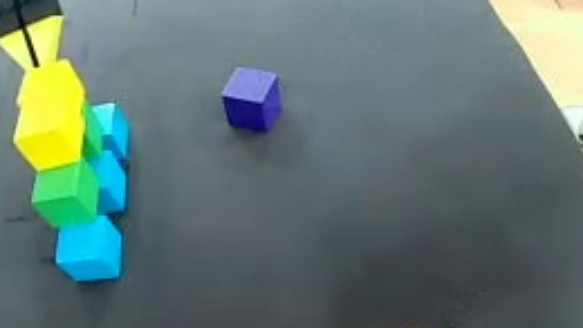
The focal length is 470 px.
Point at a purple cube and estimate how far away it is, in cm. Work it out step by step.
Pixel: (252, 90)
Opposite edges: (247, 129), (256, 71)
Span in the image = √((256 − 247)² + (129 − 71)²) = 59 px
Real span ≈ 4.1 cm
Distance from the camera = focal length × real span ÷ span in the image = 470 × 4.1 ÷ 59 = 32.7 cm
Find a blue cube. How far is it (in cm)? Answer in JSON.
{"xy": [88, 248], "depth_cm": 26.5}
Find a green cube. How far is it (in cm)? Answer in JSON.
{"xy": [68, 192], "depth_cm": 25.1}
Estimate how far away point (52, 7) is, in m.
0.27
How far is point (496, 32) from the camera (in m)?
0.36
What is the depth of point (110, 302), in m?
0.28
